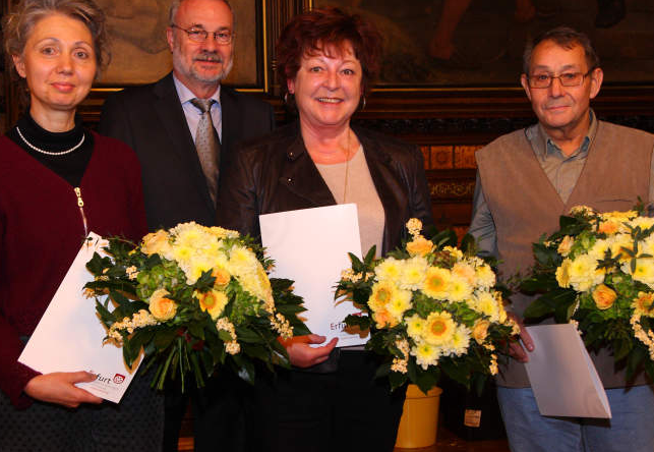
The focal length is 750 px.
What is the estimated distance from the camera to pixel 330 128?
7.73 ft

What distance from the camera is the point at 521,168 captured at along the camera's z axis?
2.42 metres

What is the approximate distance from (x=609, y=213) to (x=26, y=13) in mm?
1755

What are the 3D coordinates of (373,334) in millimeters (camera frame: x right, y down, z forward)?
(123, 285, 1972)

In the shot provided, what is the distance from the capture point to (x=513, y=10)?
5294 millimetres

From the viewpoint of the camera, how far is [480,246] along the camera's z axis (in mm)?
2500

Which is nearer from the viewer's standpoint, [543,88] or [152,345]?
[152,345]

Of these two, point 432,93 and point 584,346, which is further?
point 432,93

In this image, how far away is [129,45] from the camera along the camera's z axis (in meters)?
4.73

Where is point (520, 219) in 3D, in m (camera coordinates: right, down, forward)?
(0.62, -0.02, 2.38)

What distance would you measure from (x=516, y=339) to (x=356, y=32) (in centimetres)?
104

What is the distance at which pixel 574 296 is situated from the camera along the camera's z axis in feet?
6.70

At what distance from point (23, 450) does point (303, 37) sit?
1383 mm

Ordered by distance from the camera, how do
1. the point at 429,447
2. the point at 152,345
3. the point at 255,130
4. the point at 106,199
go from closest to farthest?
the point at 152,345, the point at 106,199, the point at 255,130, the point at 429,447

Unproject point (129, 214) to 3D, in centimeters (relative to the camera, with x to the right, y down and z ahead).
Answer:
(-60, -4, 227)

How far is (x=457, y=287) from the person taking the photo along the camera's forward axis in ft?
6.14

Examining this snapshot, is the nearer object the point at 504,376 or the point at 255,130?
the point at 504,376

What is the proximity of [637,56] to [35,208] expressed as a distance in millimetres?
4808

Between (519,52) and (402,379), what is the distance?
396 centimetres

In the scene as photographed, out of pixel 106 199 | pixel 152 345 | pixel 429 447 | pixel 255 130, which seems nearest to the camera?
pixel 152 345

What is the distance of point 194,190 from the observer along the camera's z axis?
2692 millimetres

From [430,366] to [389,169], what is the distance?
70cm

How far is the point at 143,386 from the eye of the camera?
2.10 m
